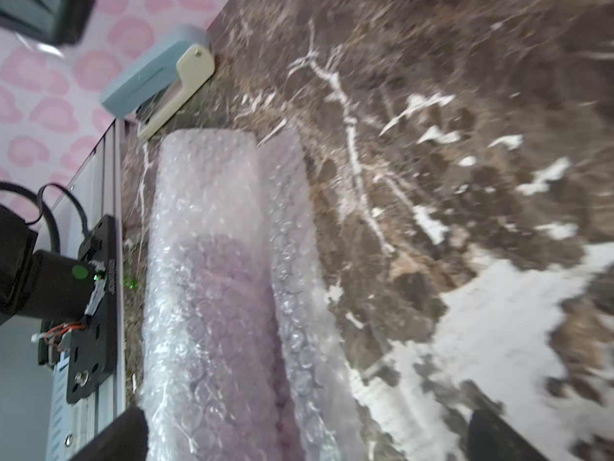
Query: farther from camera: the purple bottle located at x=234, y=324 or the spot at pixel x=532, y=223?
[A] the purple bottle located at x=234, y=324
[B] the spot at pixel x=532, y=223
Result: [A] the purple bottle located at x=234, y=324
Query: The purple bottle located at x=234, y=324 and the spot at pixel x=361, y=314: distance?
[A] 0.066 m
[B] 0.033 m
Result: [A] 0.066 m
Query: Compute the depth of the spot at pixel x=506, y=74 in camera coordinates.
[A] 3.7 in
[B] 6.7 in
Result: [B] 6.7 in
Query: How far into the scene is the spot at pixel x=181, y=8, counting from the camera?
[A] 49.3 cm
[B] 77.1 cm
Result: [A] 49.3 cm
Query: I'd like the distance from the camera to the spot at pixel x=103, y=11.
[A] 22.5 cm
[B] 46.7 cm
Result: [B] 46.7 cm
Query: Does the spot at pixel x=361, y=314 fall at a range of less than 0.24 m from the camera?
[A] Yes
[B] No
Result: [A] Yes
